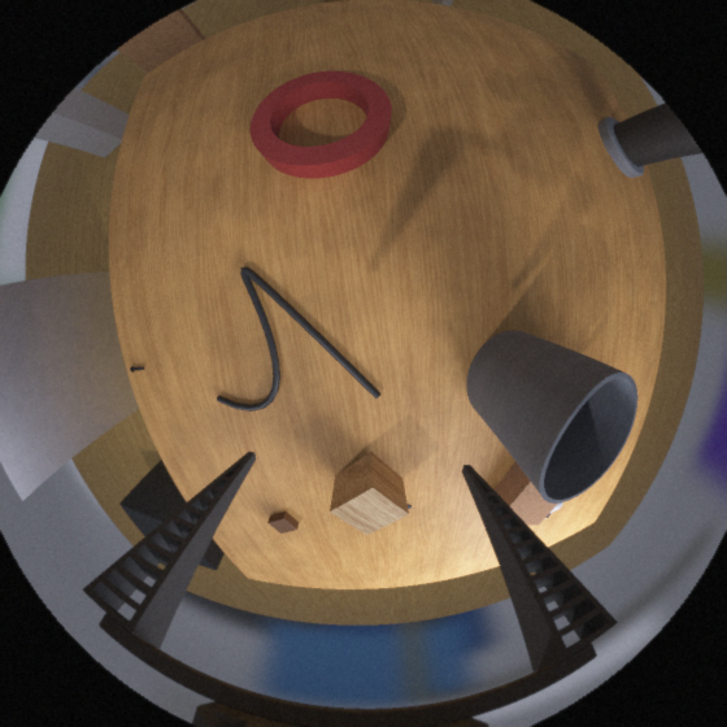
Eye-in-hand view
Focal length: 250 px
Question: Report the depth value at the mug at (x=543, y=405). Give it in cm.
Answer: The camera is 10 centimeters from the mug at (x=543, y=405).

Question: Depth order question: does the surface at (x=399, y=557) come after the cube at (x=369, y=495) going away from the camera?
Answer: Yes

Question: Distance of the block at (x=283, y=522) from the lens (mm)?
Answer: The depth is 241 millimeters.

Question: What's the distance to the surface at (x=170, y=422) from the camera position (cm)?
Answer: Roughly 22 centimeters.

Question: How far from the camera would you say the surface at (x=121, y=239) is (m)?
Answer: 0.16 meters or so.

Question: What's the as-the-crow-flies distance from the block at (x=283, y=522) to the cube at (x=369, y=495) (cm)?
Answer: About 14 centimeters, straight-line.

